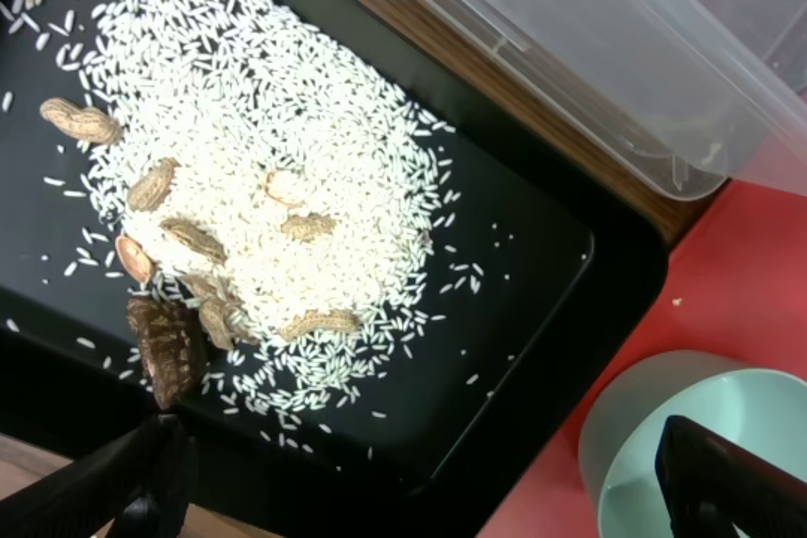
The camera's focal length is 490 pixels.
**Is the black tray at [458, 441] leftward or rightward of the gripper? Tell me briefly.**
Going by the photo, right.

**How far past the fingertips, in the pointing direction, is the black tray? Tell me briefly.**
That'd be 10.9 cm.

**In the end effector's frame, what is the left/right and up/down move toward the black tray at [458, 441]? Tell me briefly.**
Move the gripper 1.6 cm right and 11.1 cm down.

